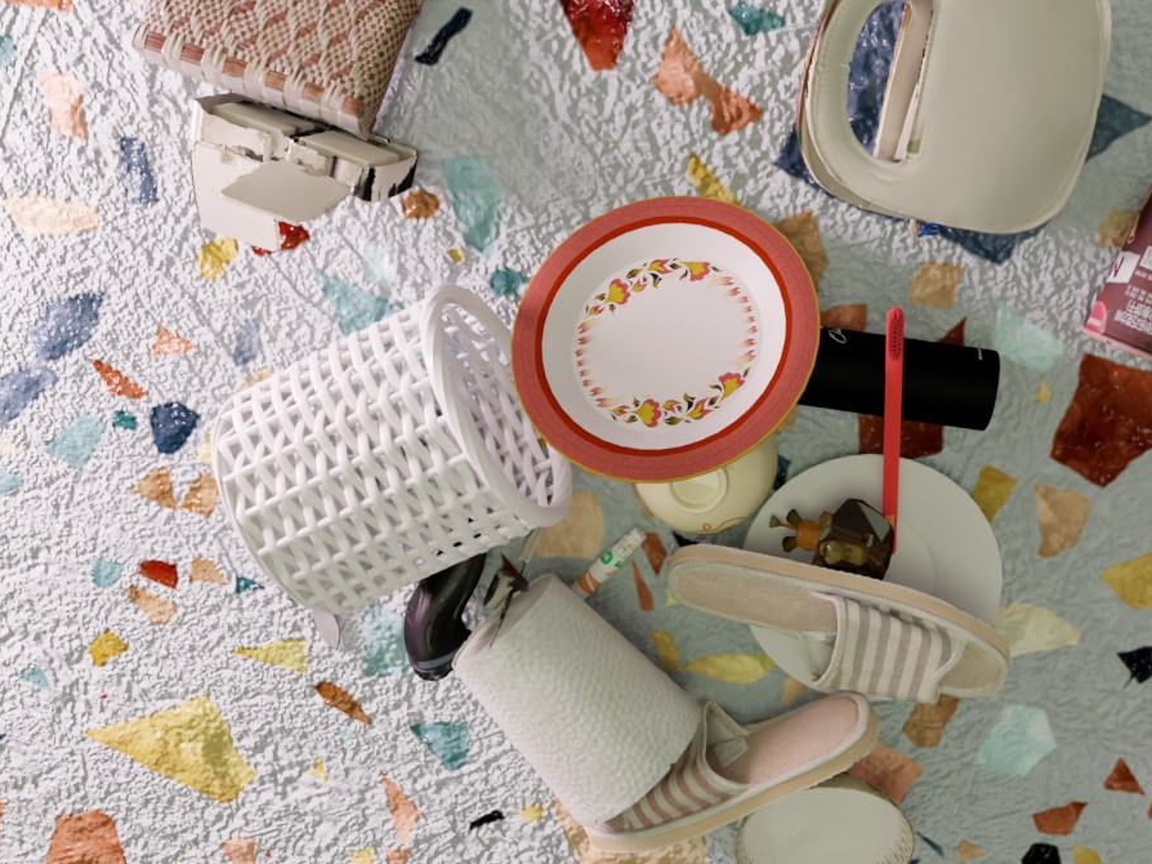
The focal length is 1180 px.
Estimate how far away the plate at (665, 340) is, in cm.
86.6
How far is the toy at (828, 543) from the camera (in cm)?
90.9
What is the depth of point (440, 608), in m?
0.948
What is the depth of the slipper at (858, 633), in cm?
90.8
